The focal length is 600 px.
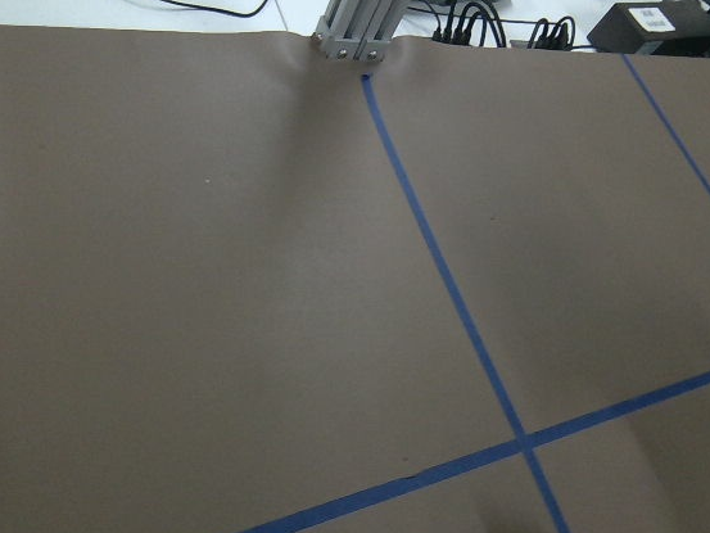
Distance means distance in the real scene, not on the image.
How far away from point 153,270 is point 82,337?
0.185 feet

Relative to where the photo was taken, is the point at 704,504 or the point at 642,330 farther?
the point at 642,330

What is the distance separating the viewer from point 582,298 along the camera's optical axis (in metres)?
0.427

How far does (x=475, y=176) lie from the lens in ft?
1.497

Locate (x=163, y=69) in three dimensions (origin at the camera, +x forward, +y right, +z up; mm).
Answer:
(438, -142, 146)

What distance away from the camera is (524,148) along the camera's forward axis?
480 mm

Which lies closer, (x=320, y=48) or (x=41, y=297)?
(x=41, y=297)

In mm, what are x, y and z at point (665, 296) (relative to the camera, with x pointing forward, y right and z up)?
(444, 230, -22)

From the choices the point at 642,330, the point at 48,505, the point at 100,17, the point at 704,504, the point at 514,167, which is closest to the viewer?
the point at 48,505

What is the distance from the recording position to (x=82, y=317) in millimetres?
346

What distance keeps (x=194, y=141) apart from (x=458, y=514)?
29.6 centimetres

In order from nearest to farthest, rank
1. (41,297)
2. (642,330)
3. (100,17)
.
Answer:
(41,297) → (642,330) → (100,17)

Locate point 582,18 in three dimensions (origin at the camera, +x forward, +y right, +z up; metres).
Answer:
(0.817, 0.312, 0.340)

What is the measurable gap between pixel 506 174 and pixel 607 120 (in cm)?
12.6

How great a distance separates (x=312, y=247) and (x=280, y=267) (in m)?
0.027

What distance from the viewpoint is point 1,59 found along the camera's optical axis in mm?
413

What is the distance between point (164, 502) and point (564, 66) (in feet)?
1.559

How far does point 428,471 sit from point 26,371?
0.233 m

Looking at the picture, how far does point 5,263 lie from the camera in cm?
35.0

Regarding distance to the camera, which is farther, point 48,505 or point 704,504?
point 704,504

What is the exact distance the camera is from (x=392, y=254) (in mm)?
409

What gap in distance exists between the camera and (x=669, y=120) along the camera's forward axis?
0.534 meters

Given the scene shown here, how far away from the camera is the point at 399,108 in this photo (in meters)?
0.471
